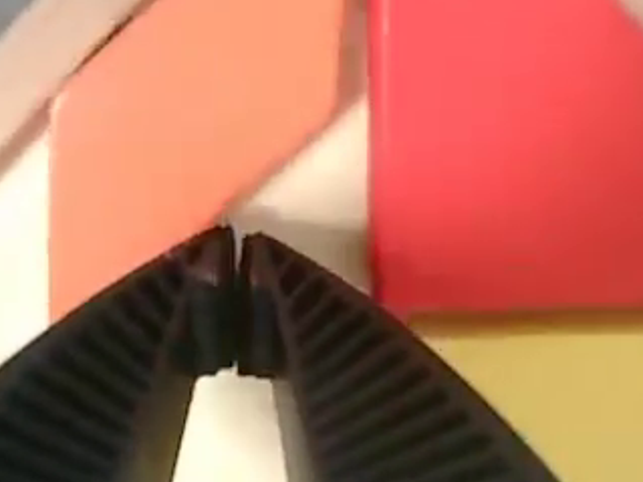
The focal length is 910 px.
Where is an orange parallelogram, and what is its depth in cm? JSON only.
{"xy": [200, 99], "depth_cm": 12.1}
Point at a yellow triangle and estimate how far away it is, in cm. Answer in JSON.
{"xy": [641, 400], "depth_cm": 12.7}
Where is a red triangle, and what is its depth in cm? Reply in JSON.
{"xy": [541, 111], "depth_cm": 11.6}
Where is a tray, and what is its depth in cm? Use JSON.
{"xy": [67, 19], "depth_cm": 11.8}
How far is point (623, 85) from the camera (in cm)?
11.5
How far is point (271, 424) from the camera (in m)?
0.130
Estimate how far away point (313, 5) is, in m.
0.118
